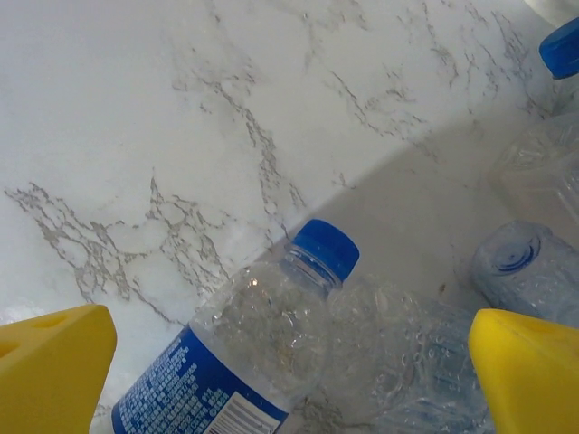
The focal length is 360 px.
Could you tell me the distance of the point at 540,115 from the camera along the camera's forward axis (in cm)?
23.7

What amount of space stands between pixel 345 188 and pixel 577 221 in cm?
13.2

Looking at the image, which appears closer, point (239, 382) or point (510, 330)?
point (510, 330)

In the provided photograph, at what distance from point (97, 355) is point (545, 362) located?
0.101m

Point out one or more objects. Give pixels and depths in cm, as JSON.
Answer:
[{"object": "blue-capped bottle", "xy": [263, 334], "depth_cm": 13.4}]

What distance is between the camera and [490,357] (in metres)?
0.086

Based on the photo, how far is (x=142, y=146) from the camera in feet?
0.530

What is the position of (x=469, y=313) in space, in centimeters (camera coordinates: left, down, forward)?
(-11.3, 6.1, 21.9)

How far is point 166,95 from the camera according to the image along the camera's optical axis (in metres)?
0.165

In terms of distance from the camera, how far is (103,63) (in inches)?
6.15

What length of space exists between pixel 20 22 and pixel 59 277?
0.108 metres

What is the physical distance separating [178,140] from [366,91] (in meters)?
0.105

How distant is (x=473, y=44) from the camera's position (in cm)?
21.9

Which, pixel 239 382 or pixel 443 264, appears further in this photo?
pixel 443 264

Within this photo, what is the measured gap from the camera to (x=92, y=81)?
0.155 m

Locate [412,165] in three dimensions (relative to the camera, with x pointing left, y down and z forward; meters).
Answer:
(-0.073, -0.029, 0.206)

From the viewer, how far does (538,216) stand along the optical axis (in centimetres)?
21.6

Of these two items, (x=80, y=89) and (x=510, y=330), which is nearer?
(x=510, y=330)
